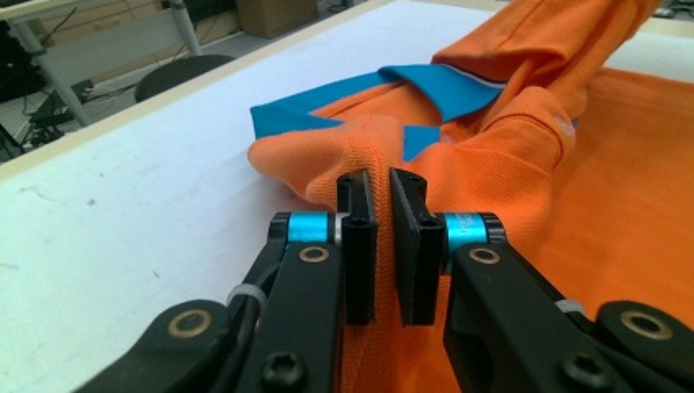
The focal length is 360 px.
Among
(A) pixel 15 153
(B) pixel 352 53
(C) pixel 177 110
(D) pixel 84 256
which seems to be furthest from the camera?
(A) pixel 15 153

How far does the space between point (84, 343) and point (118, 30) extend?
1794 mm

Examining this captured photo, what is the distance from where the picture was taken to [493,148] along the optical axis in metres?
0.188

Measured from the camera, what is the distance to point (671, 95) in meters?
0.300

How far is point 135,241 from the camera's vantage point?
22.6 centimetres

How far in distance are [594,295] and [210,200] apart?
0.773 ft

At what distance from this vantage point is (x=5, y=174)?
296mm

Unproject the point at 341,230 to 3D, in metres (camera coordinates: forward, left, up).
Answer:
(0.084, 0.001, -0.008)

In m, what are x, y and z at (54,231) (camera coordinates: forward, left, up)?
(0.239, 0.199, -0.024)

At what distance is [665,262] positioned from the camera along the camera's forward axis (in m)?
0.185

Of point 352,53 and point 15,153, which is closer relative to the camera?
point 352,53

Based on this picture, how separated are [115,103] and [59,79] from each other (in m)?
0.485

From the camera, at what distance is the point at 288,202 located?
241 millimetres

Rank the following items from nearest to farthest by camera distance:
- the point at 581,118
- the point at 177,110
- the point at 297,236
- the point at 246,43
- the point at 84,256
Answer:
the point at 297,236
the point at 84,256
the point at 581,118
the point at 177,110
the point at 246,43

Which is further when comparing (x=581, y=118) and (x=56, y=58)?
(x=56, y=58)

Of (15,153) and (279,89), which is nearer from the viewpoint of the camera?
(279,89)

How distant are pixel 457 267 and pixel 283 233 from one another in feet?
0.138

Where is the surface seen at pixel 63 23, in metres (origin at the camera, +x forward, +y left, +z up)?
(1.599, 1.289, 0.784)

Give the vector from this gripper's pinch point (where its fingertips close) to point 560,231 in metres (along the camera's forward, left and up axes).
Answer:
(0.091, -0.114, -0.013)

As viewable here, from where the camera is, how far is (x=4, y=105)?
1.810 m

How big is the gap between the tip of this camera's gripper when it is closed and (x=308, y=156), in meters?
0.068

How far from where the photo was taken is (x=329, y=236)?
3.46 inches

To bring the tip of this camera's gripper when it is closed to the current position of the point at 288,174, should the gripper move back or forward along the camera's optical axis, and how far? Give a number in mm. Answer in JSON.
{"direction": "forward", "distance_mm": 73}

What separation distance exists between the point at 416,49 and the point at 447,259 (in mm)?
390

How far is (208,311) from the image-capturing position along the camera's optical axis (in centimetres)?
6.0

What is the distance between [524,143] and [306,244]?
6.19 inches

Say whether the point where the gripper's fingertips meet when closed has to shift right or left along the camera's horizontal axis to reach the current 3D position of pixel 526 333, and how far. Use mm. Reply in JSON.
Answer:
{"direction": "right", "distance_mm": 17}
